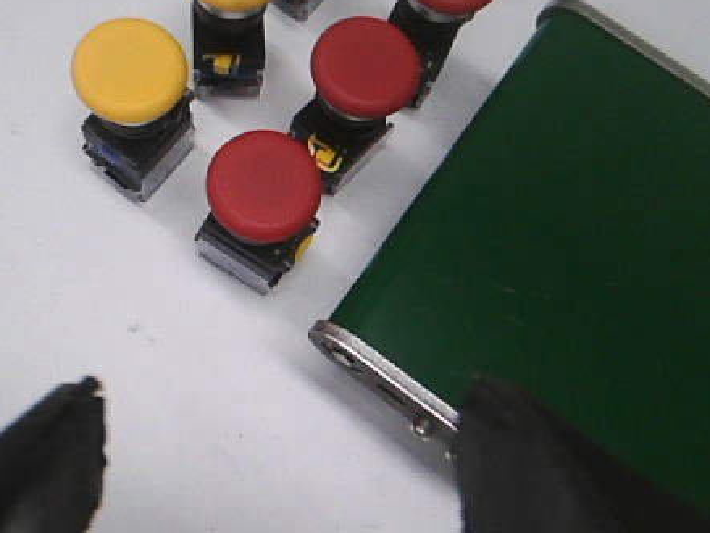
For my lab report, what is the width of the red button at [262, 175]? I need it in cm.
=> About 3.7 cm.
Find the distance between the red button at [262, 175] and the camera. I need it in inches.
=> About 10.0 in.
